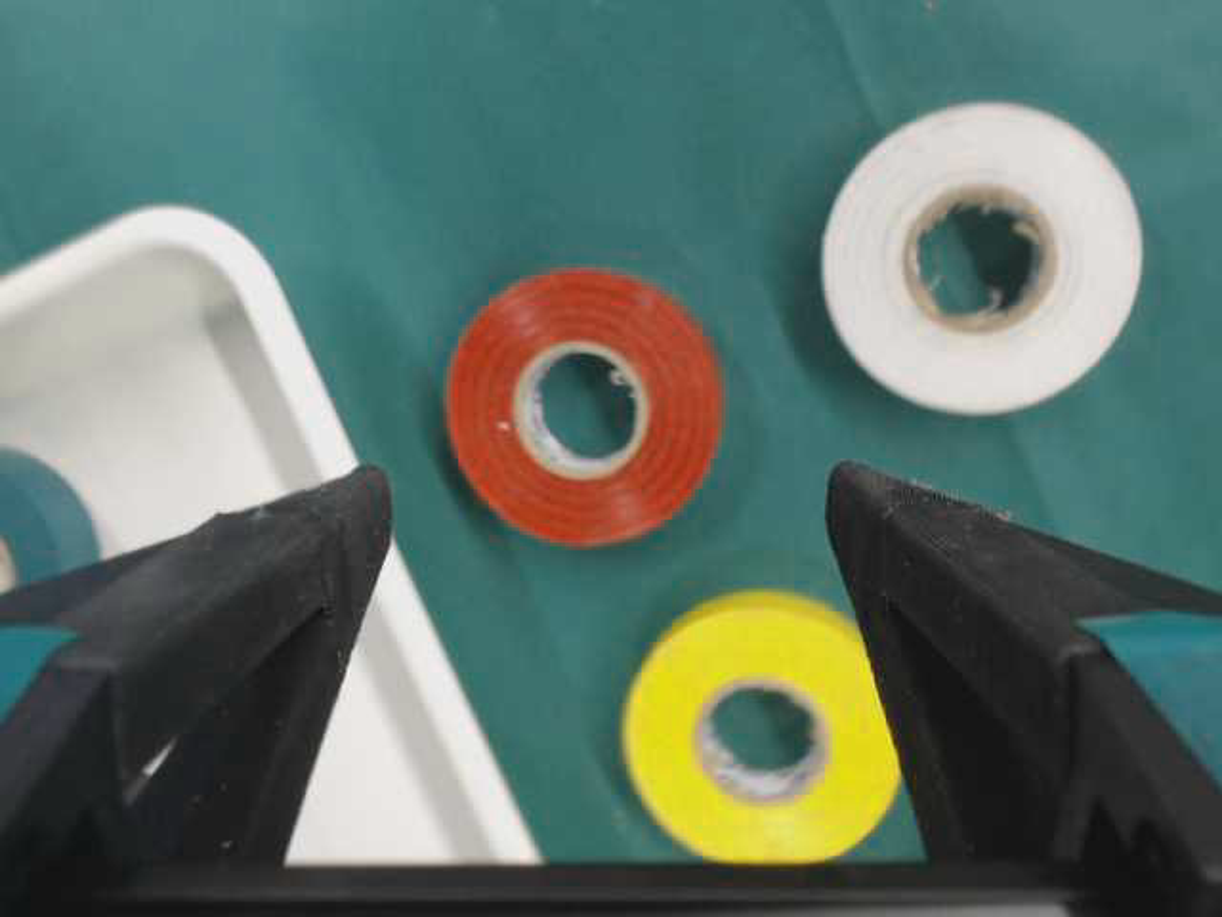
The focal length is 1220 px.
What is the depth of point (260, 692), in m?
0.137
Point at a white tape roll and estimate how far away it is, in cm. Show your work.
Location: (990, 153)
Edges: (823, 258), (1140, 258)
Apparent size = 1140 − 823 = 317 px
Actual size ≈ 7.6 cm
Depth = focal length × actual size / apparent size = 1220 × 7.6 / 317 = 29.2 cm
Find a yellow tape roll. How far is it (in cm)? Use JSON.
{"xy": [774, 640], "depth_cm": 32.3}
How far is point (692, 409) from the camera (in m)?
0.319
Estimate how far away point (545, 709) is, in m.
0.357
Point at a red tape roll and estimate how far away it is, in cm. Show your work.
Location: (566, 497)
Edges: (584, 270), (584, 545)
Apparent size = 545 − 270 = 275 px
Actual size ≈ 7.4 cm
Depth = focal length × actual size / apparent size = 1220 × 7.4 / 275 = 32.8 cm
